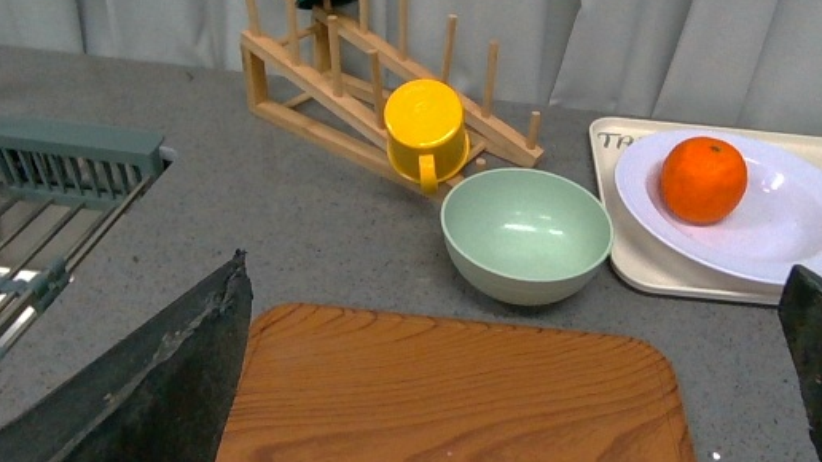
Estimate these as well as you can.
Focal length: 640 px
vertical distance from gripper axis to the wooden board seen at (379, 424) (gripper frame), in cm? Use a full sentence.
In the eye-in-hand camera, the up/down gap between the gripper's aim and the wooden board seen at (379, 424) is 26.8 cm down.
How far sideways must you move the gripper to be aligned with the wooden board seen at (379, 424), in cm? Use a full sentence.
In the left-right direction, the wooden board seen at (379, 424) is displaced from the claw by 5.4 cm to the left.
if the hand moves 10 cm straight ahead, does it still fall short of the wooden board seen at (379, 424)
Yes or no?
Yes
